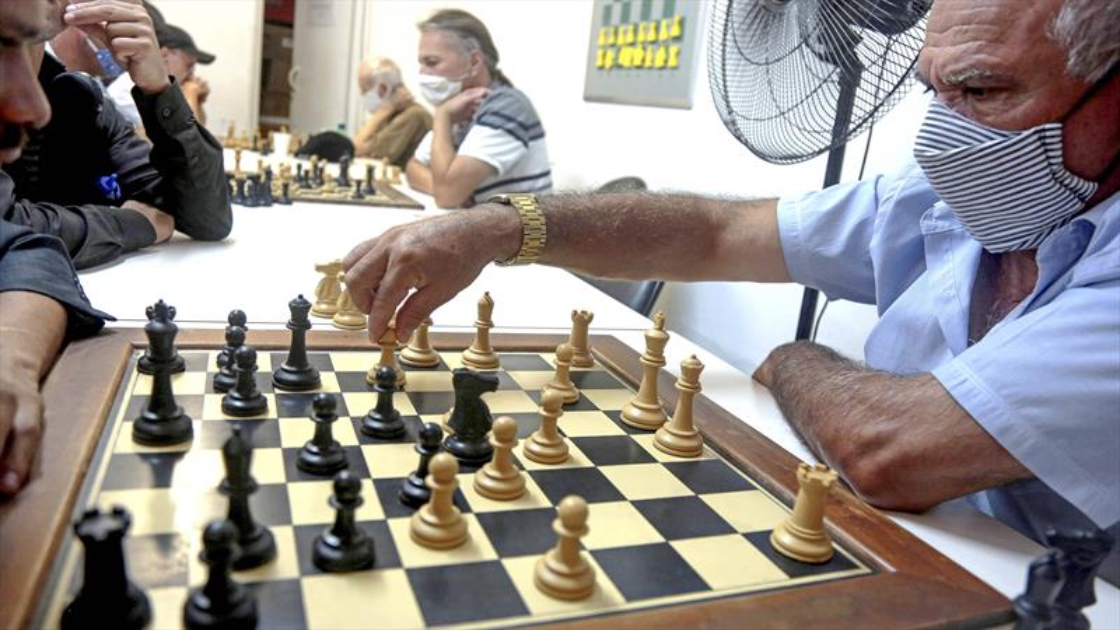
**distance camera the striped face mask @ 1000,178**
Approximately 1008 mm

